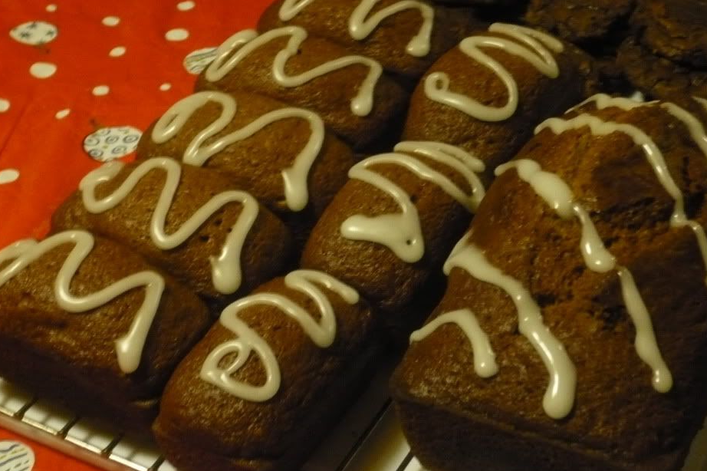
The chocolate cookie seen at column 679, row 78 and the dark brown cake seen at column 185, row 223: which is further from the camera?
the chocolate cookie
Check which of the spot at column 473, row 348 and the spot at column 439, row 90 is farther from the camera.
the spot at column 439, row 90
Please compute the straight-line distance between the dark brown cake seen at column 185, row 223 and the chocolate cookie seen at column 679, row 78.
25.5 centimetres
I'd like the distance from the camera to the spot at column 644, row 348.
45.3 centimetres
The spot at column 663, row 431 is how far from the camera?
45.0 centimetres
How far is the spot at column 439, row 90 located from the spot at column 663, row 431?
19.5 centimetres
